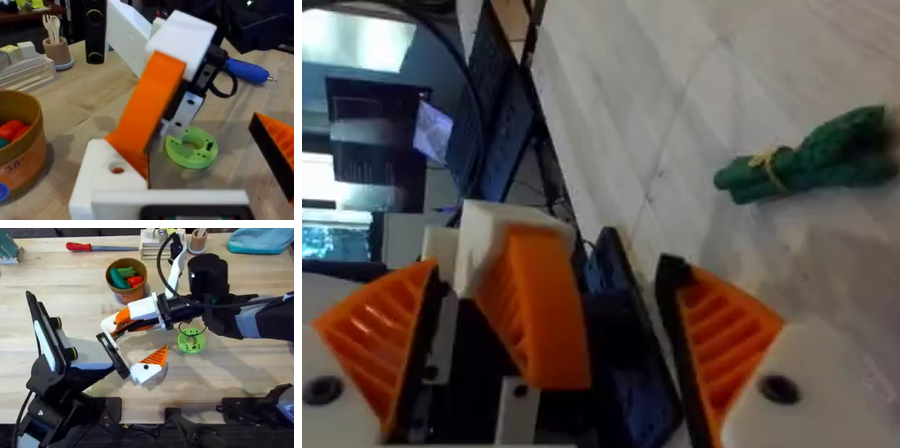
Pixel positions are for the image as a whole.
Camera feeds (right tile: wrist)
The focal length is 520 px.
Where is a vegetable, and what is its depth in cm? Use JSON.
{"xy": [816, 157], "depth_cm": 23.2}
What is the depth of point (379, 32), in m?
2.91
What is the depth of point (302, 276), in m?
0.27
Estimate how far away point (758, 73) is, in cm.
31.3
